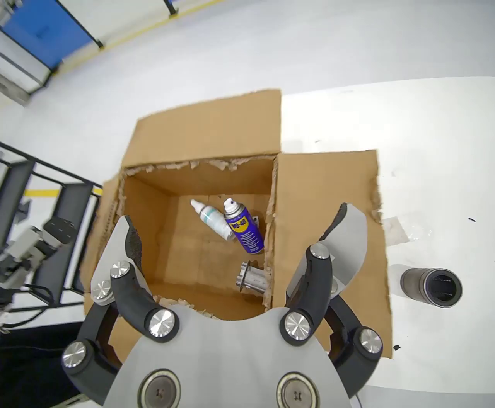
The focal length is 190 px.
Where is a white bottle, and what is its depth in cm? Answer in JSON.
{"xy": [211, 219], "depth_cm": 39.7}
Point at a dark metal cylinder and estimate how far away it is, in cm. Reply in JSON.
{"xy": [432, 288], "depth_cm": 23.4}
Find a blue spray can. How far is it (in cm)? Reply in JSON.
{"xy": [244, 230], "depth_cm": 32.4}
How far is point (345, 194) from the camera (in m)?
0.22
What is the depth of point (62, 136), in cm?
217.5
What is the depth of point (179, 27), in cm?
211.3
